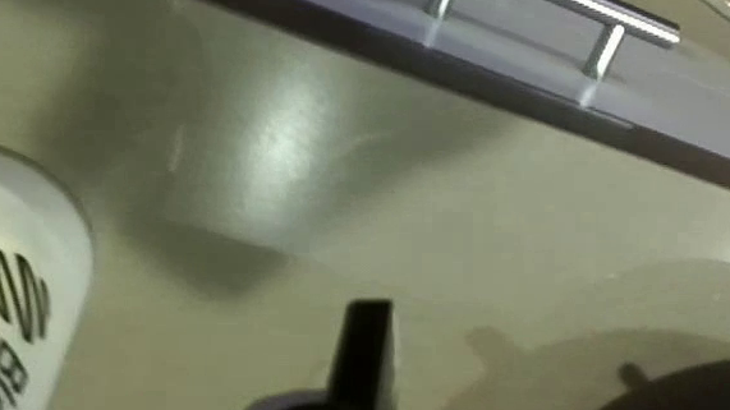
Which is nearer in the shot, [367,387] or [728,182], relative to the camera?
[367,387]

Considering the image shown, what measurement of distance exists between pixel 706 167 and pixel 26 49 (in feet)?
0.699

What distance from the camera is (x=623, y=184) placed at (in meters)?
0.294

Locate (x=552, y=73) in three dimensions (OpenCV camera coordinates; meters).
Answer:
(0.076, -0.053, 0.372)

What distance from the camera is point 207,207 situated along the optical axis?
296 millimetres

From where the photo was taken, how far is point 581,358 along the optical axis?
1.061 feet

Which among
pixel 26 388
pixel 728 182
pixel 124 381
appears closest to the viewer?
pixel 26 388

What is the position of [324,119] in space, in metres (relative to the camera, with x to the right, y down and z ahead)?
(-0.011, -0.025, 0.283)

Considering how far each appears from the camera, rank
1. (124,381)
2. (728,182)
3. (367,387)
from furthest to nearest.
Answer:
(124,381) → (728,182) → (367,387)

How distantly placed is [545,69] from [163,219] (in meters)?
0.164

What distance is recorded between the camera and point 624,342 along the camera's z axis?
321mm

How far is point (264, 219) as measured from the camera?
0.976 feet

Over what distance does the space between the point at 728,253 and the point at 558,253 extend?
0.059 meters

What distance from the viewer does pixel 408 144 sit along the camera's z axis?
287 millimetres

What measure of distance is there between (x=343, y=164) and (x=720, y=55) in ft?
1.255

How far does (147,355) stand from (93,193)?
6.0cm

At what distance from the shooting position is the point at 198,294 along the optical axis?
309 mm

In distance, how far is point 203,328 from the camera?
0.315 m

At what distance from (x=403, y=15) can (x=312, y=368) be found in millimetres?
138

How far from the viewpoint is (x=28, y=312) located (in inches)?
9.60

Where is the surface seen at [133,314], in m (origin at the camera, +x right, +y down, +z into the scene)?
(-0.073, 0.036, 0.312)

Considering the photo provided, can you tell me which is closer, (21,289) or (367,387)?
(367,387)

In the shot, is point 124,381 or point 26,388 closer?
point 26,388
